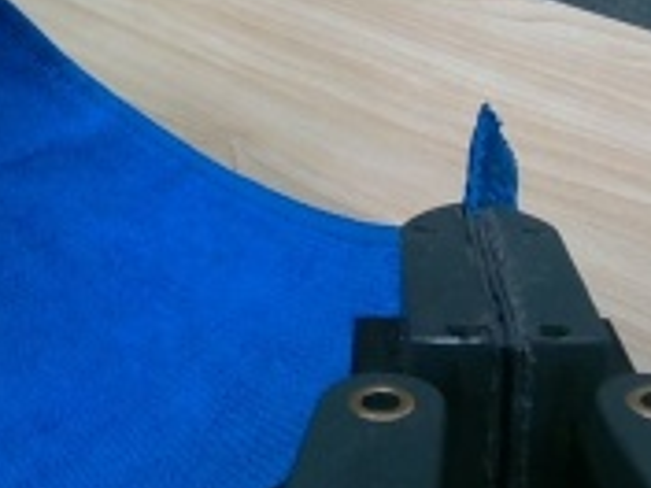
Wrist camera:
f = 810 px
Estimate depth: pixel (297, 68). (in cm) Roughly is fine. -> It's about 41 centimetres away.
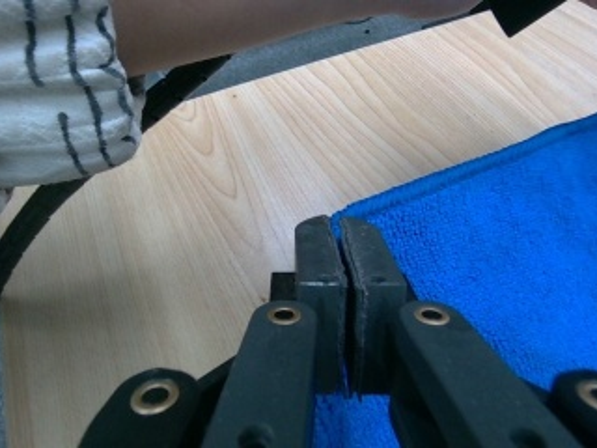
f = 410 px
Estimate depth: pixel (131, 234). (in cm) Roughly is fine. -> It's about 22 centimetres away.
